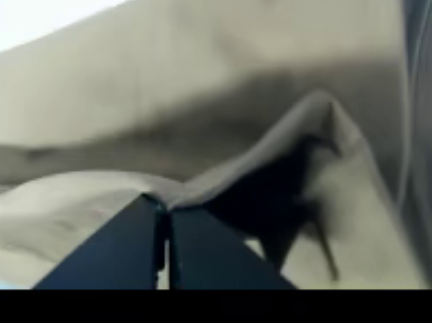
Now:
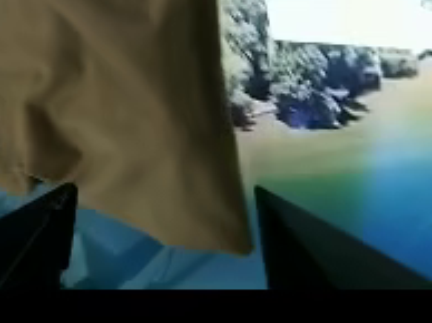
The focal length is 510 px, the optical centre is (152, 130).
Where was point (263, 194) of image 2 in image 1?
on the gripper
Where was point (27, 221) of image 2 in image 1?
on the gripper
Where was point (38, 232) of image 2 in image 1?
on the gripper
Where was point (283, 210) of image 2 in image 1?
on the gripper
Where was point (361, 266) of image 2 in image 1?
on the gripper
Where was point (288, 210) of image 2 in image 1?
on the gripper
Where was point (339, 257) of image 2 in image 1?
on the gripper
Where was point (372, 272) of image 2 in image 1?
on the gripper
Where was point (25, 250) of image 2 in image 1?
on the gripper
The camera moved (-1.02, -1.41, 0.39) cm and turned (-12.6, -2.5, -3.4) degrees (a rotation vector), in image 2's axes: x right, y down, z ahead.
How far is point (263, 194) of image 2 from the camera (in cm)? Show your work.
Match in image 1: it moves with the camera, so can't triangulate
Depth ~ 15.8 cm
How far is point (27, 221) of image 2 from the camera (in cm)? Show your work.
Match in image 1: it moves with the camera, so can't triangulate
Depth ~ 13.2 cm
